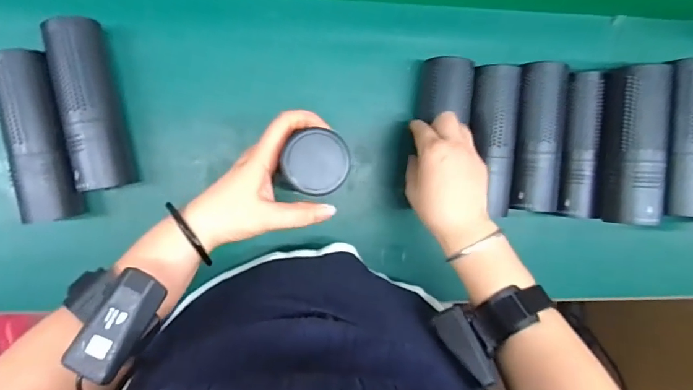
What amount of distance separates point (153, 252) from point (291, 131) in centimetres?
14.3

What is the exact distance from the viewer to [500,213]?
0.513m

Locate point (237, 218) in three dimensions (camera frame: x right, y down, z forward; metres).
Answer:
(-0.086, 0.018, 0.361)

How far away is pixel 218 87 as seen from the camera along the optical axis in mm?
520

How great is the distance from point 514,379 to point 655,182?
255 millimetres

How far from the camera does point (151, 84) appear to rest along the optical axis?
1.642 ft

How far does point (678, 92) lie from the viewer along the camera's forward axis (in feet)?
1.622

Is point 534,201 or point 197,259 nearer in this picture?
point 197,259

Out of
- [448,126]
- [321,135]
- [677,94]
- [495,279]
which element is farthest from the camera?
[677,94]

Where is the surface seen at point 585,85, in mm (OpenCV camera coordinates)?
(268, -123, 531)

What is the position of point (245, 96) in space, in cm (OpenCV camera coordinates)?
(-11.4, -11.2, 52.4)

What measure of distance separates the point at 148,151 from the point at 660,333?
1232 millimetres

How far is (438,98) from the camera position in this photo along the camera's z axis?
0.504m

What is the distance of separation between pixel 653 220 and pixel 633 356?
3.109 ft

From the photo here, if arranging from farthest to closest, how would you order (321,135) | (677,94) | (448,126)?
(677,94)
(448,126)
(321,135)

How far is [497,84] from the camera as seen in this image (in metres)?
0.498

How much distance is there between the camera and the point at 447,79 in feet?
1.630

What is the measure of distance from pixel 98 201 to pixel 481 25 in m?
0.501

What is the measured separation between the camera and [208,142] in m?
0.521

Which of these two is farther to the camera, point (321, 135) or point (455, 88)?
point (455, 88)

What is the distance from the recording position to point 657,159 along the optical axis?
18.84 inches

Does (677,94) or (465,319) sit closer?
(465,319)

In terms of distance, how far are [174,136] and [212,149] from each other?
0.043m
